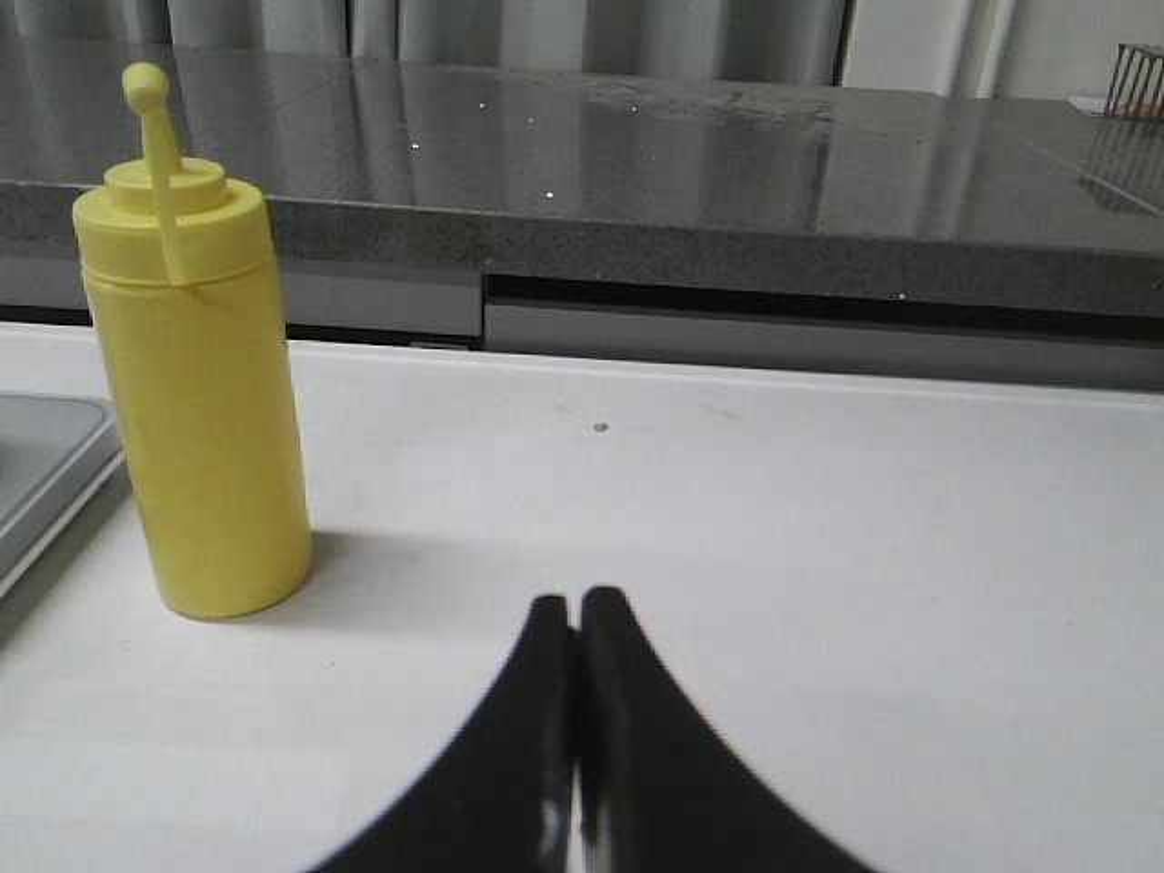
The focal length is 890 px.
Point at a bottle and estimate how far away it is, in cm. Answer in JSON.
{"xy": [179, 273], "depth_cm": 29.0}
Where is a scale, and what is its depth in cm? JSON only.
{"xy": [59, 441], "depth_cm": 40.5}
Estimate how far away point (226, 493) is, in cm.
33.1
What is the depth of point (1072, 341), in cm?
58.3
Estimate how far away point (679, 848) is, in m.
0.063
